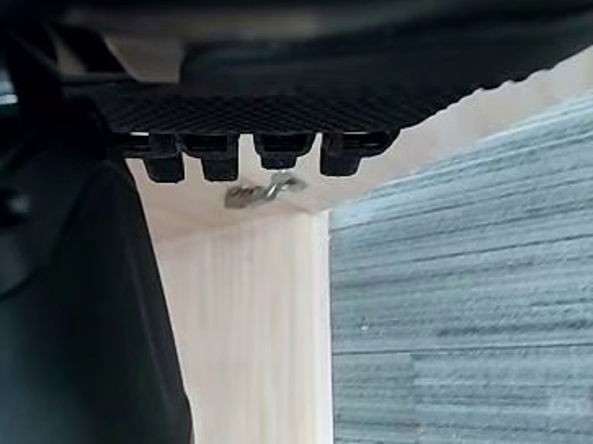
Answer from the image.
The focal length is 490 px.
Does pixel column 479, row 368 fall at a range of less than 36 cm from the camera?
No.

